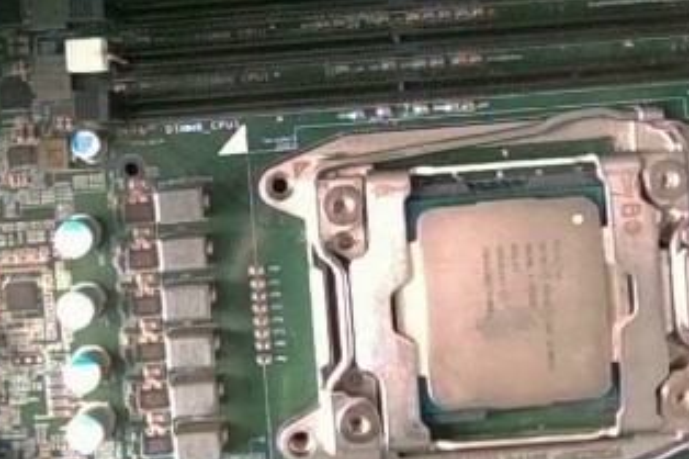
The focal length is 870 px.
the cpu width estimate:
4 cm
the cpu distance from viewpoint:
18 cm
